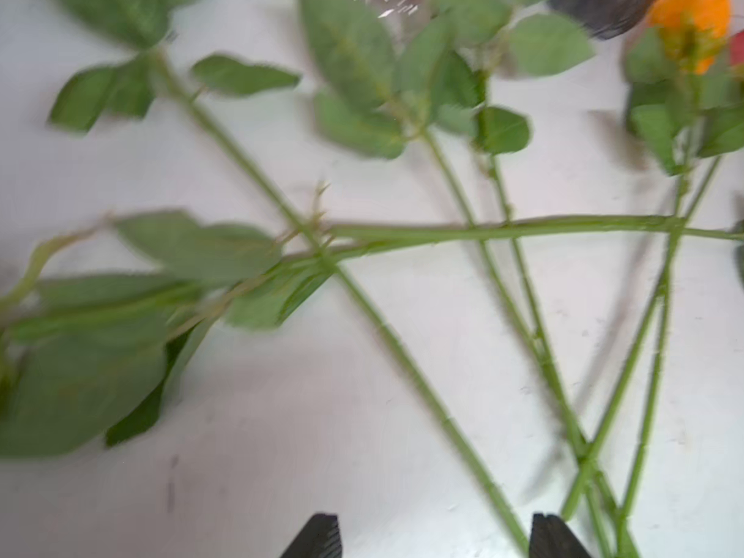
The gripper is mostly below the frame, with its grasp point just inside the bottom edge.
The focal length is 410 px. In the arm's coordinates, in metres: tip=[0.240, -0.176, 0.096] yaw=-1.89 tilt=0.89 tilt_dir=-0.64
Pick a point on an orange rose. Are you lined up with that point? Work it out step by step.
Orange rose: pixel (689, 14)
Where the gripper would land, going straight down: (355, 508)
Error right in the picture ≈ 0.229 m
Error up in the picture ≈ 0.323 m
Picture right, in the arm's axes = (cos(yaw), sin(yaw)) = (cos(-1.89), sin(-1.89)) = (-0.314, -0.949)
Picture up, in the arm's axes = (-sin(yaw), cos(yaw)) = (0.949, -0.314)
Move = error right * picture right + error up * picture up = 0.229 * (-0.314, -0.949) + 0.323 * (0.949, -0.314) = (0.235, -0.319) m
New position = tip + move = (0.240, -0.176) + (0.235, -0.319) = (0.475, -0.495) m
Length of the move = sqrt(0.235^2 + (-0.319)^2) = 0.396 m
Lined up (within 0.02 m)? 0.396 >= 0.02, so no
